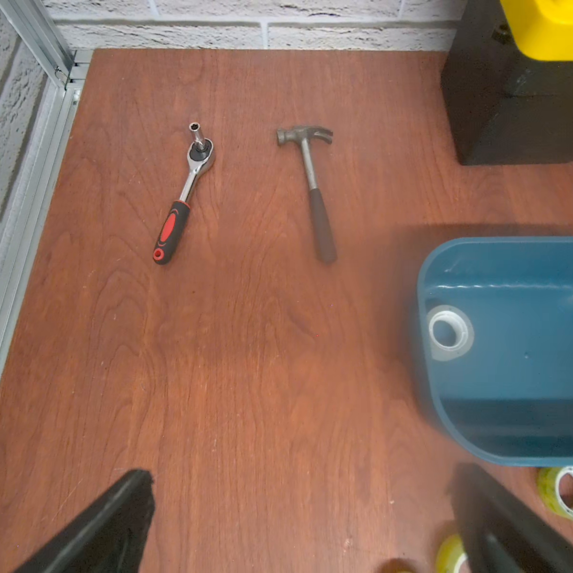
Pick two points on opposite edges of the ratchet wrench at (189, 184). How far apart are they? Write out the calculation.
True size ≈ 14.5 cm
Opposite edges: (167, 262), (203, 136)
Size in the image = √((203 − 167)² + (262 − 136)²) = 131 px
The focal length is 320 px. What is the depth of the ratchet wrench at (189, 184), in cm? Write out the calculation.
Distance = focal length × true size ÷ size in the image = 320 × 14.5 ÷ 131 = 35.4 cm
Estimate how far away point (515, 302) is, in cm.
32.2
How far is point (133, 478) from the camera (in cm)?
8.7
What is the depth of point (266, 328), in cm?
31.7
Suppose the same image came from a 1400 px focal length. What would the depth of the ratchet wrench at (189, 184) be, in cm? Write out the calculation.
Distance = focal length × true size ÷ size in the image = 1400 × 14.5 ÷ 131 = 155.0 cm
